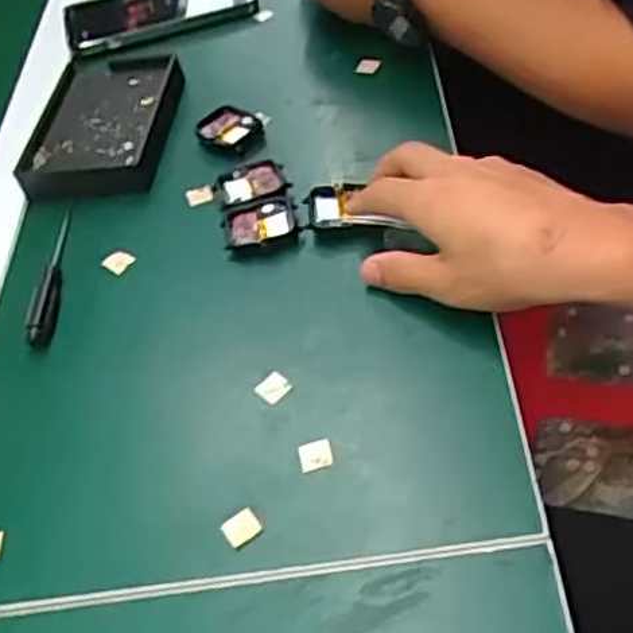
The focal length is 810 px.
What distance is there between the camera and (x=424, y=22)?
57.5cm

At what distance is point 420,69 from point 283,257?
21.5cm

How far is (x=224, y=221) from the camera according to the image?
0.52m

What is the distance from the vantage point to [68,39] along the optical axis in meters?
0.69

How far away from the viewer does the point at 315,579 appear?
360mm

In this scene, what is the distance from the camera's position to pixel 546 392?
3.846 feet

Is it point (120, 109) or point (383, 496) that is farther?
point (120, 109)

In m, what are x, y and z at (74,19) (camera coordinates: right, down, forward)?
(-0.205, -0.253, 0.704)

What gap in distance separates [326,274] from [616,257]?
0.556 ft

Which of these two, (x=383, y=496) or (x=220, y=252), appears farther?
(x=220, y=252)

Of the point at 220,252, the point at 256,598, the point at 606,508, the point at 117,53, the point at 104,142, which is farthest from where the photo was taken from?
the point at 606,508

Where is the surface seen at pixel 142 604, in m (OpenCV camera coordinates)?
(-0.077, 0.128, 0.367)

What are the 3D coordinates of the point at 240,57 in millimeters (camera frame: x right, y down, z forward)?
(-63, -216, 680)

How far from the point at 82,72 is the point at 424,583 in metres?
0.49

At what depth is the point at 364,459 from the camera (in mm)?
397

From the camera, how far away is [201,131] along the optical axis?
58.5 centimetres

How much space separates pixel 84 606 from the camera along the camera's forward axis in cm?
37.2

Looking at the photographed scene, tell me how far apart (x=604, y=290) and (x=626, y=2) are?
18.2 cm

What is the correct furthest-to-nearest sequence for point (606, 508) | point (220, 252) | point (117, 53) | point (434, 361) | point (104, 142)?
point (606, 508) → point (117, 53) → point (104, 142) → point (220, 252) → point (434, 361)

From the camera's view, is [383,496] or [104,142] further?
[104,142]

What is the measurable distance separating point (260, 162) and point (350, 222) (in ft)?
0.33

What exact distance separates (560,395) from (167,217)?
80.3 cm

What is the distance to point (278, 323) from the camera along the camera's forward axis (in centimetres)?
46.2
